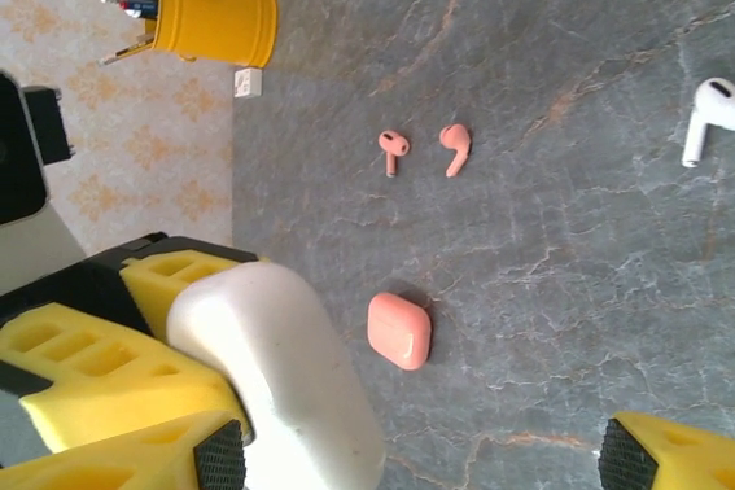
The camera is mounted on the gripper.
depth from camera, the pink case at pixel (399, 329) vs the white earbud: farther
To line the white earbud up with the gripper, the robot's other arm would have to move it in this image to the left.
For the pink case at pixel (399, 329) to get to the white earbud, it must be dragged across the image to the right.
The way the pink case at pixel (399, 329) must go, vertically in the frame, to land at the white earbud is up.
